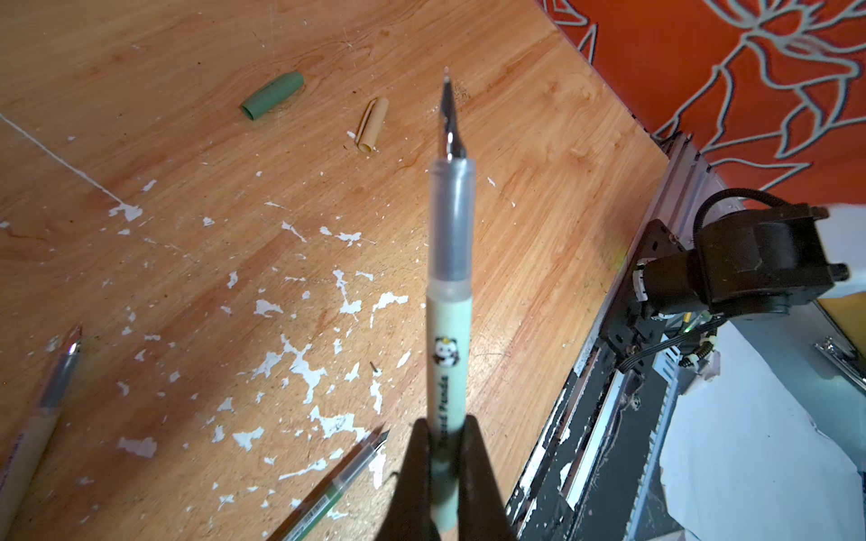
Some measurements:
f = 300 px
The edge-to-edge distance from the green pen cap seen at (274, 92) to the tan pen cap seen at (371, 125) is 0.057m.
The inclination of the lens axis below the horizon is 65°.
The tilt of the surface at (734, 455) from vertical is 90°.
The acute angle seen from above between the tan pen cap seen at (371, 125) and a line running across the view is 77°.
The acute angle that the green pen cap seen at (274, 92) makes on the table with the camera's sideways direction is 55°.
